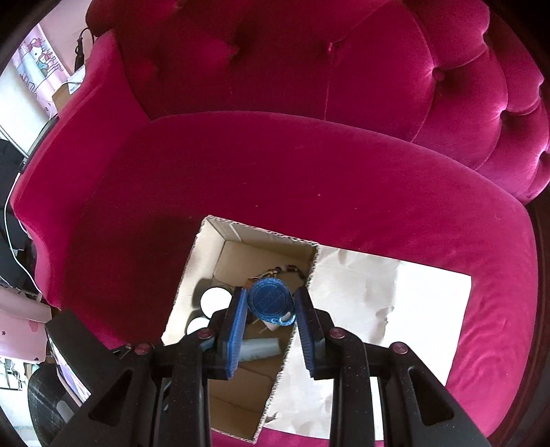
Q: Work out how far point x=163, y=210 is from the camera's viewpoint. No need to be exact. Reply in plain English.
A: About 29 cm from the camera.
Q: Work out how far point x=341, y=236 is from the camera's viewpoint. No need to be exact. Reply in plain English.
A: About 25 cm from the camera.
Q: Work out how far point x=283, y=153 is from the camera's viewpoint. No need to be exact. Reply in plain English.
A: About 30 cm from the camera.
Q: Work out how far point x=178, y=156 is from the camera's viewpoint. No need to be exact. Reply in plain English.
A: About 32 cm from the camera.
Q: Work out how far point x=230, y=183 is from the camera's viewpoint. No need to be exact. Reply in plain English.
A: About 29 cm from the camera.
